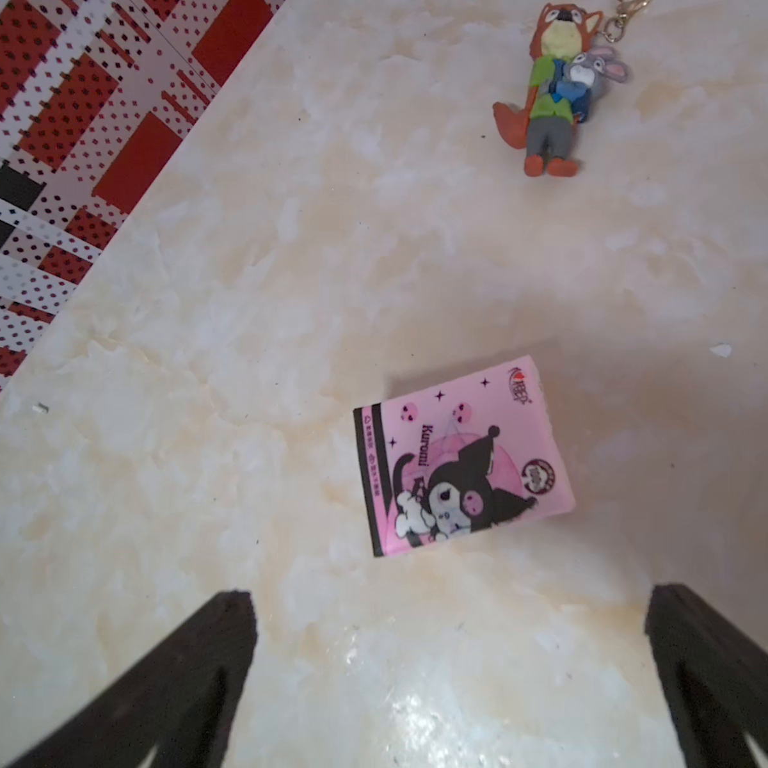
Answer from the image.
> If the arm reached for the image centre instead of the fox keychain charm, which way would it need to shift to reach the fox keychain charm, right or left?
right
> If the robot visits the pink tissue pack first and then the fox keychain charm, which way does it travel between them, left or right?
right
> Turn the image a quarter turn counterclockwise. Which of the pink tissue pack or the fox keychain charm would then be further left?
the fox keychain charm
